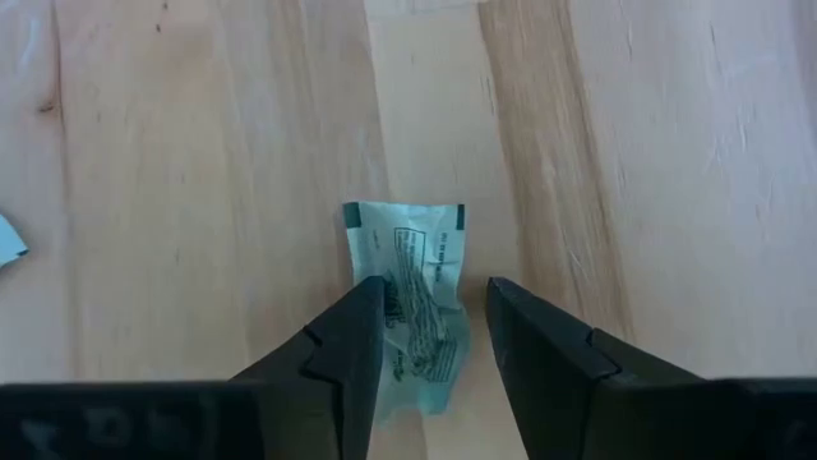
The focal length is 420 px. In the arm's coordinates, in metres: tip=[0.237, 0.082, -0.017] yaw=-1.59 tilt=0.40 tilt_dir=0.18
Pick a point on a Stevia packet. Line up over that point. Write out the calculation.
Stevia packet: at (415, 300)
Going straight down, the gripper lands at: (446, 297)
Error right in the picture ≈ -0.008 m
Error up in the picture ≈ 0.001 m
Picture right, in the arm's axes = (cos(yaw), sin(yaw)) = (cos(-1.59), sin(-1.59)) = (-0.019, -1.000)
Picture up, in the arm's axes = (-sin(yaw), cos(yaw)) = (1.000, -0.019)
Move = error right × picture right + error up × picture up = -0.008 × (-0.019, -1.000) + 0.001 × (1.000, -0.019) = (0.001, 0.008) m
New position = tip + move = (0.237, 0.082) + (0.001, 0.008) = (0.238, 0.090) m
Length of the move = √(0.001² + 0.008²) = 0.008 m
Lined up before the move (within 0.02 m)? 0.008 < 0.02, so yes
